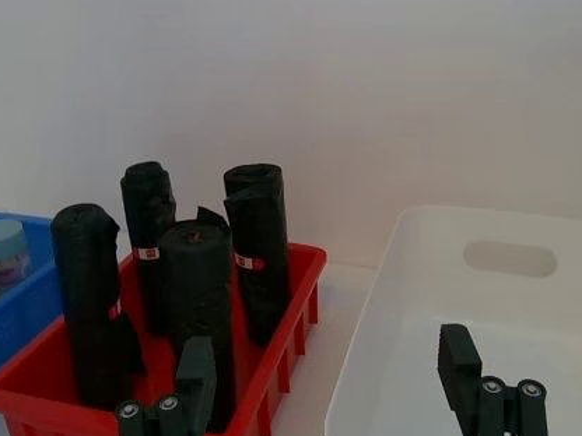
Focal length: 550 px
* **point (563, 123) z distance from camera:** 18.9 in
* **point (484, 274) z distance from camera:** 19.2 in
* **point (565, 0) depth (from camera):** 17.2 in
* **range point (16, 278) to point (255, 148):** 10.5 in
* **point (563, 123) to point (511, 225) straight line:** 4.3 in
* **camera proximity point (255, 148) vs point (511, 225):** point (511, 225)
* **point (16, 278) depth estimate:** 21.3 in
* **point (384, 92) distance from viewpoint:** 20.6 in
